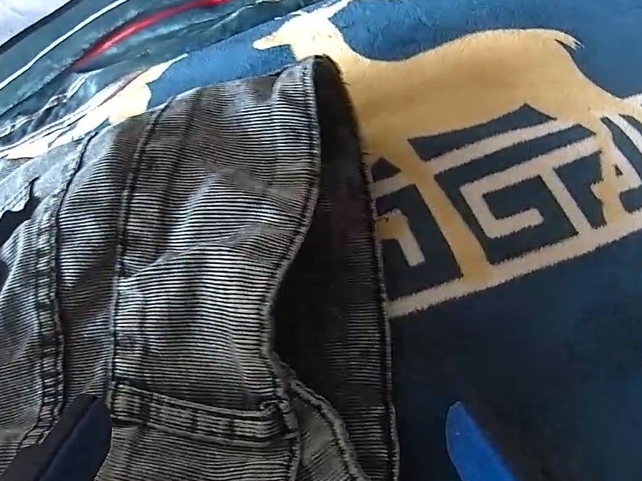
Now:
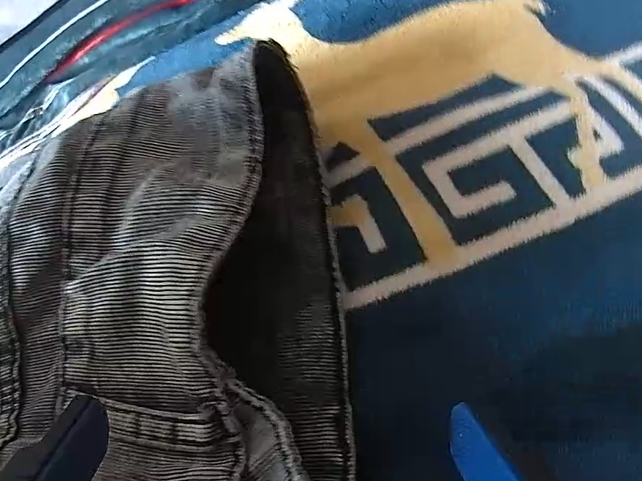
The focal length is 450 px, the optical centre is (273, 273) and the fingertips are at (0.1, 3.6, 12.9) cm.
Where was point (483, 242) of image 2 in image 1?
[514, 263]
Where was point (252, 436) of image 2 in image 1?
[308, 433]
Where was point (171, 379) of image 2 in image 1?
[231, 378]
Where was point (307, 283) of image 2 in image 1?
[356, 292]
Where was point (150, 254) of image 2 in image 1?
[215, 257]
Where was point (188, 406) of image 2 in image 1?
[247, 403]
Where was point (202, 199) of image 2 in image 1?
[264, 208]
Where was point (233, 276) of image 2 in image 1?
[293, 283]
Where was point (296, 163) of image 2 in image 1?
[347, 177]
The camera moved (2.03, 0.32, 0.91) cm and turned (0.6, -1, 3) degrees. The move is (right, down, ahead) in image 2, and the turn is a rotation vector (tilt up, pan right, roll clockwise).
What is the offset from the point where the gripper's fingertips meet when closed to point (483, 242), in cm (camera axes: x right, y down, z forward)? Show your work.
Same point in image 1: (514, 263)
Lens distortion: too large to triangulate
Estimated depth ≈ 13.5 cm
Right of the camera ≈ 6.9 cm
Down from the camera ≈ -1.0 cm
From the fingertips = (right, down, depth) - fingertips = (6.9, -1.0, 13.5) - (0.1, 3.6, 12.9) = (6.8, -4.6, 0.6) cm
Would the fingertips close on that exact spot? no
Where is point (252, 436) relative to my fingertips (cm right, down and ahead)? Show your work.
Same point in image 1: (308, 433)
Lens distortion: small
Without the rotation = (308, 433) rotated by (-0.6, 1, -3) degrees = (325, 436)
Parallax in x = 325 - 252 = 73 px
Pixels from centre = 325 - 273 = 52 px
Depth = (focal length * move right - pixels from centre * move ahead) / parallax = (450 * 2.03 - 52 * 0.91) / 73 = (913.5 - 47.32) / 73 = 866.18 / 73 = 11.9 cm
Right of the camera ≈ -0.6 cm
Down from the camera ≈ 4.5 cm
From the fingertips = (right, down, depth) - fingertips = (-0.6, 4.5, 11.9) - (0.1, 3.6, 12.9) = (-0.7, 0.9, -1.0) cm
Would the fingertips close on that exact spot? yes
